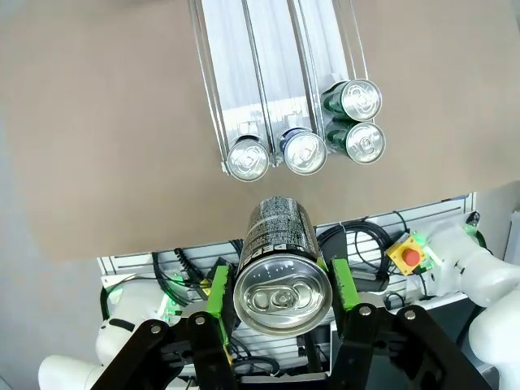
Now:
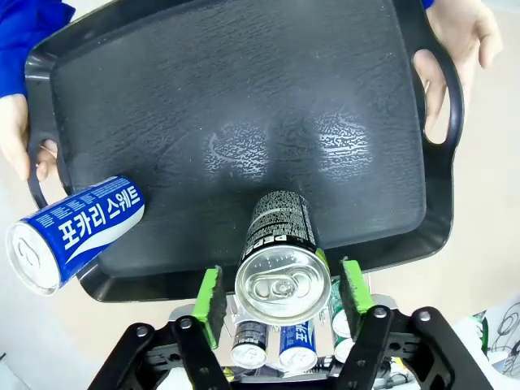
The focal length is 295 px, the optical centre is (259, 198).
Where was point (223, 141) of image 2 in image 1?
out of view
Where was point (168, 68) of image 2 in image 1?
out of view
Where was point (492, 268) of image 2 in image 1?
[482, 141]
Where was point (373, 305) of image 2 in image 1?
on the gripper
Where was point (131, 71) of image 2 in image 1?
out of view
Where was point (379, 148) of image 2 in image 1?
out of view
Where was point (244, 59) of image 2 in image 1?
out of view
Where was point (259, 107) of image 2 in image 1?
out of view
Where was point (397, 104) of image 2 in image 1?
out of view
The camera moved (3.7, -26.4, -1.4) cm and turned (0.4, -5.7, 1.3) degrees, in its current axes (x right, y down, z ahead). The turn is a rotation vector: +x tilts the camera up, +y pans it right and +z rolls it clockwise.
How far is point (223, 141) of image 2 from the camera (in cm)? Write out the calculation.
In image 1: out of view, so can't triangulate
Depth ~ 25.3 cm
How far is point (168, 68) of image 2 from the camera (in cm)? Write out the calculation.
In image 1: out of view, so can't triangulate
Depth ~ 23.6 cm
